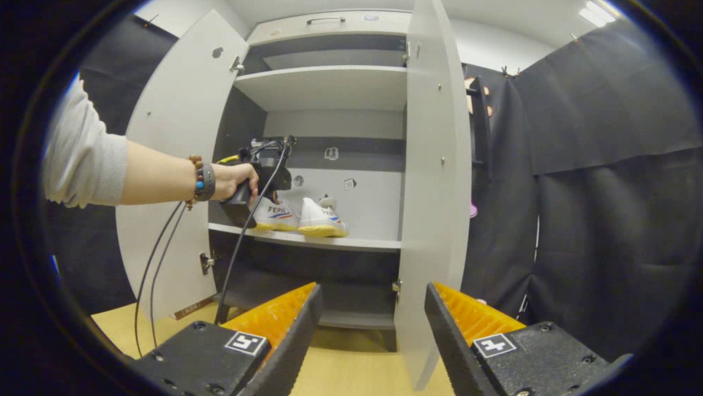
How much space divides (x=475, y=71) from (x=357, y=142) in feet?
3.244

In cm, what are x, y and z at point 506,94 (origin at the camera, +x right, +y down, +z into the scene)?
(88.0, -69.5, 92.6)

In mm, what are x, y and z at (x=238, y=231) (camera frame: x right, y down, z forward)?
(-257, 83, 455)

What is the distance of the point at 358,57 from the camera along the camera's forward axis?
1.979 ft

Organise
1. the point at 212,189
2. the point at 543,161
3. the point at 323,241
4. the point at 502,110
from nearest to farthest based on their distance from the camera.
the point at 212,189
the point at 323,241
the point at 543,161
the point at 502,110

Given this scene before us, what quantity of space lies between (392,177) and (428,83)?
1.488ft

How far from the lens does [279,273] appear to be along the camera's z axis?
2.241ft

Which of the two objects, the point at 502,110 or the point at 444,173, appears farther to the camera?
the point at 502,110

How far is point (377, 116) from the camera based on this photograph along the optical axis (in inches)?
28.50

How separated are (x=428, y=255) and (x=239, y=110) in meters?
0.654

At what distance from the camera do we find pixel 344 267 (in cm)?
68.3

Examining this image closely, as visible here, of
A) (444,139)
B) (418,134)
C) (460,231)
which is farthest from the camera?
(418,134)

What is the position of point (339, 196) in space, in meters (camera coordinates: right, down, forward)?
(-0.040, -0.006, 0.726)

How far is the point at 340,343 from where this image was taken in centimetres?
46.3

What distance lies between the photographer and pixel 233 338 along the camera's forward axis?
66 millimetres

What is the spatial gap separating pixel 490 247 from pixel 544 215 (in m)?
0.359

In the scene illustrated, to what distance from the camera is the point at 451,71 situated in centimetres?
18.3

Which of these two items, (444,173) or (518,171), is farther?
(518,171)

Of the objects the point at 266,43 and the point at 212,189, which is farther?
the point at 266,43

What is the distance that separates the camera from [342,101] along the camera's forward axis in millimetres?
669

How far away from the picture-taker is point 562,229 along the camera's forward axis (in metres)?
0.690

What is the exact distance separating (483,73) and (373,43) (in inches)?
35.81

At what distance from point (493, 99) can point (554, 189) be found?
643 mm
